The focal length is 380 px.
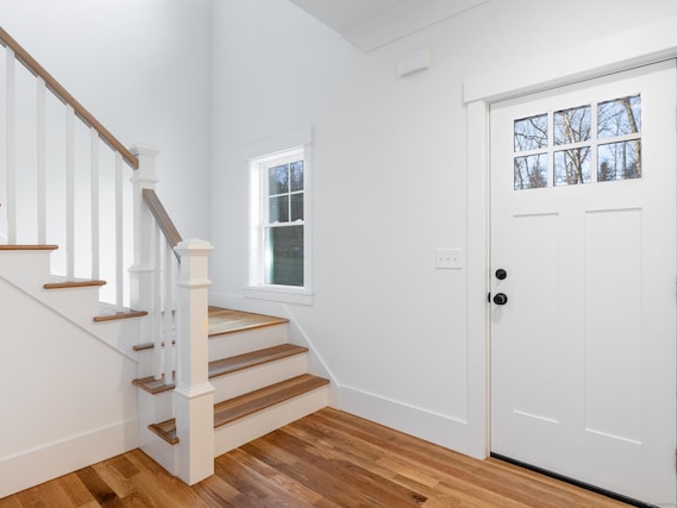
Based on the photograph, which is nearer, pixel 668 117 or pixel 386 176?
pixel 668 117

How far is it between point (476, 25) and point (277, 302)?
2.46 meters

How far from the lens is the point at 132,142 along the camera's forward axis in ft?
11.6

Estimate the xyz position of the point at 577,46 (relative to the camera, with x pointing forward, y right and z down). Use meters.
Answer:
(1.86, 1.15, -1.00)

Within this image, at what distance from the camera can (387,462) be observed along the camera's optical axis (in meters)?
2.11

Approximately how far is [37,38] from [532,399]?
444 centimetres

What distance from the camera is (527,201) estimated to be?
81.2 inches

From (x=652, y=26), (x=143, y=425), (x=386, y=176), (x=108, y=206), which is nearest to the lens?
(x=652, y=26)

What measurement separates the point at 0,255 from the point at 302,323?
1984 mm

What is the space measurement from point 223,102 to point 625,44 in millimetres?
3368

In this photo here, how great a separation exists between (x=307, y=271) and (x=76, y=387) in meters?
1.69

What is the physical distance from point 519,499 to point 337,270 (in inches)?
68.0

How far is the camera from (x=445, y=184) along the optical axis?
2.30m

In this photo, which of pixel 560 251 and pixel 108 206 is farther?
pixel 108 206

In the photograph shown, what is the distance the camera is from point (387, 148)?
8.45 feet

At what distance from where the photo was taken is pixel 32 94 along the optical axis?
302cm

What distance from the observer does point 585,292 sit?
6.27 feet

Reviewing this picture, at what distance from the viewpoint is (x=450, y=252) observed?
228 centimetres

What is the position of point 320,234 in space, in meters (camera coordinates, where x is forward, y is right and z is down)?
(3.02, -0.14, -0.15)

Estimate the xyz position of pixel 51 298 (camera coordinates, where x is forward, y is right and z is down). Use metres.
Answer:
(1.89, -1.46, 0.22)

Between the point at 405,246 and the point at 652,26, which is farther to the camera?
the point at 405,246

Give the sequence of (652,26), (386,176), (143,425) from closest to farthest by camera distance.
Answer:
(652,26)
(143,425)
(386,176)

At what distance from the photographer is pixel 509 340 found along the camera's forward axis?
2.13m
